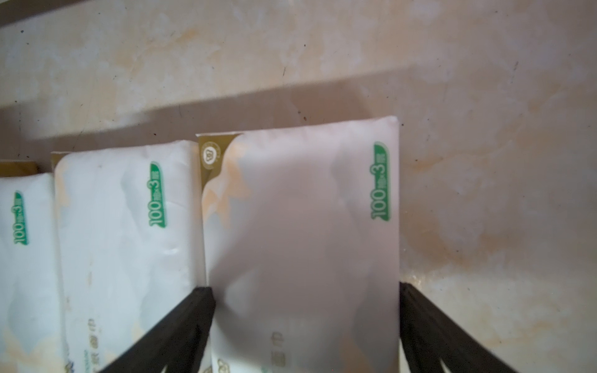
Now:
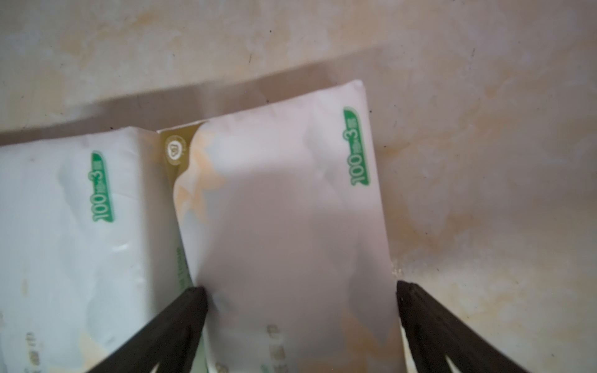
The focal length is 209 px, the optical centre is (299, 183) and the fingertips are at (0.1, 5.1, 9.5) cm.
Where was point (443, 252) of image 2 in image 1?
[475, 271]
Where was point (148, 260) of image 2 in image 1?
[193, 265]
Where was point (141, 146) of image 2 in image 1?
[192, 158]
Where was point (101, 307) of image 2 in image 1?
[152, 303]
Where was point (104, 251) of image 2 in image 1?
[157, 253]
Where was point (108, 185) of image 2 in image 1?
[163, 193]
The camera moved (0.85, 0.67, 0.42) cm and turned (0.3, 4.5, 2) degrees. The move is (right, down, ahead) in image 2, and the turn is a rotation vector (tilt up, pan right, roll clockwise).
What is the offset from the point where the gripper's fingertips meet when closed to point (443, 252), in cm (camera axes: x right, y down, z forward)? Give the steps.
Match in image 1: (475, 271)
Lens distortion: small
Without the rotation = (475, 271) rotated by (-0.3, -4.5, -2) degrees = (452, 261)
Shift in x = 452 - 443 = 9 px, too small to triangulate
Depth by eye ≈ 13.3 cm
Right of the camera ≈ 9.1 cm
Down from the camera ≈ 4.1 cm
From the fingertips = (right, down, depth) - fingertips = (9.1, 4.1, 13.3) - (0.1, 5.1, 9.5) = (9.0, -1.0, 3.8) cm
Between the fingers? no
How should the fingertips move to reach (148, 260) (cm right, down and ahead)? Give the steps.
Match in image 1: (193, 265)
Lens distortion: small
Without the rotation = (193, 265) rotated by (-0.3, -4.5, -2) degrees = (174, 274)
Shift in x = 174 - 148 = 26 px
Pixels from centre = 174 - 299 = -125 px
Depth = (focal length · move right - pixels from centre · move ahead) / shift = (209 · 0.85 - (-125) · 0.42) / 26 = (177.65 - (-52.5)) / 26 = 230.15 / 26 = 8.9 cm
Right of the camera ≈ -6.4 cm
Down from the camera ≈ 3.0 cm
From the fingertips = (right, down, depth) - fingertips = (-6.4, 3.0, 8.9) - (0.1, 5.1, 9.5) = (-6.5, -2.1, -0.6) cm
Between the fingers? no
